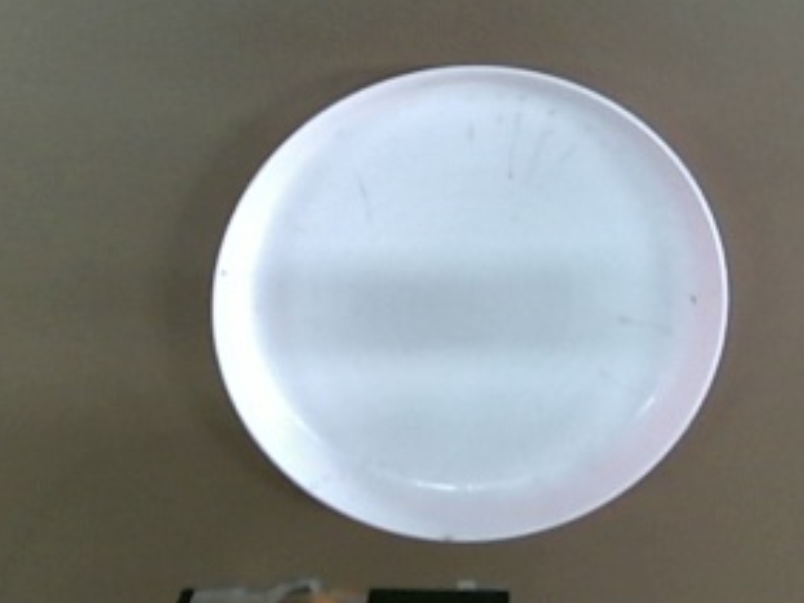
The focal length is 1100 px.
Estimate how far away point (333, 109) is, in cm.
36.2
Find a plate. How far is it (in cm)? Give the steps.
Location: (473, 285)
Edges: (214, 304), (725, 304)
Size in pixels = 725 - 214 = 511 px
Physical size ≈ 18.5 cm
Distance = focal length · physical size / size in pixels = 1100 · 18.5 / 511 = 39.8 cm
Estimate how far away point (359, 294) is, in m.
0.405
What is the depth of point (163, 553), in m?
0.445
